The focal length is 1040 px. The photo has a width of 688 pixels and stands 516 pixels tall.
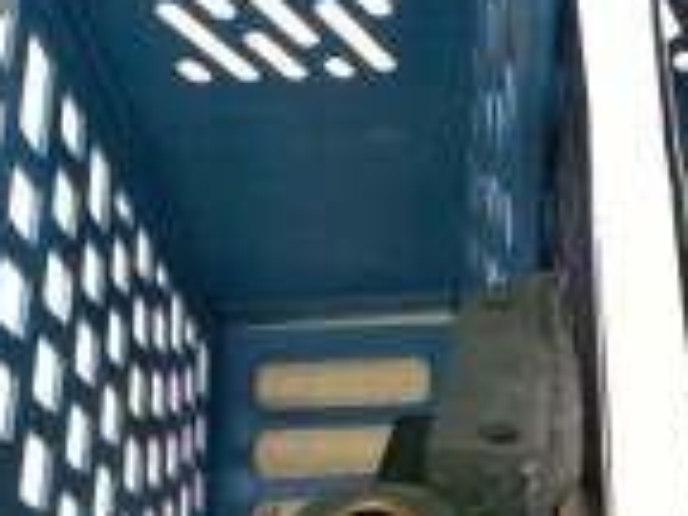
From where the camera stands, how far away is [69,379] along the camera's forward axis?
219 millimetres

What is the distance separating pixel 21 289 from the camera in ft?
0.656

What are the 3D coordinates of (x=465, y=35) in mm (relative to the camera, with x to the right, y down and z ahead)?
(29, -51, 241)

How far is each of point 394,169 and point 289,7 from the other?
0.070 m

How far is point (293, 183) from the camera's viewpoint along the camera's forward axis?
0.299 metres

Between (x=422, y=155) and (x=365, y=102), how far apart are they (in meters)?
0.028

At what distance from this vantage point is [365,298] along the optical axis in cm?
36.7

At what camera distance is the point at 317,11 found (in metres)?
0.237

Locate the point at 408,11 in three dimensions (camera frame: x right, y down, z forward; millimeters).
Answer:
(15, -55, 236)

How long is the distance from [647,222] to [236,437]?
0.295 m

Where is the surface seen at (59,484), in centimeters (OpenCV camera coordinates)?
(-5.2, 4.3, 20.9)

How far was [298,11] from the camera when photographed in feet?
0.776

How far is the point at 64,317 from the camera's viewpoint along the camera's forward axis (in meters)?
0.218

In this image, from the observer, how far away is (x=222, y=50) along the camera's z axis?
0.247 meters

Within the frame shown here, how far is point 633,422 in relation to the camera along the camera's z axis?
7.0cm
